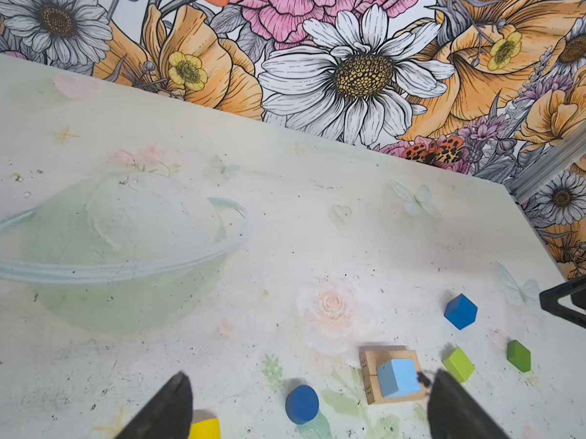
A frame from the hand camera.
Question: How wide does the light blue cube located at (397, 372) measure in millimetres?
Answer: 41 millimeters

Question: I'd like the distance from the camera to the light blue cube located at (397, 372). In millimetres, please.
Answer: 347 millimeters

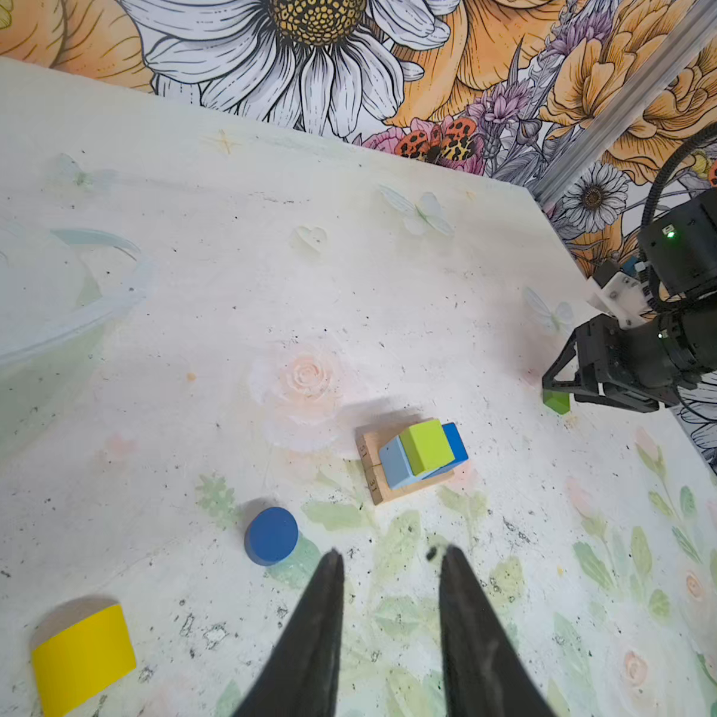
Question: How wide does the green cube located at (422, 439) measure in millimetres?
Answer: 33 millimeters

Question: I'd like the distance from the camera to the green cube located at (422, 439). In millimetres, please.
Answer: 284 millimeters

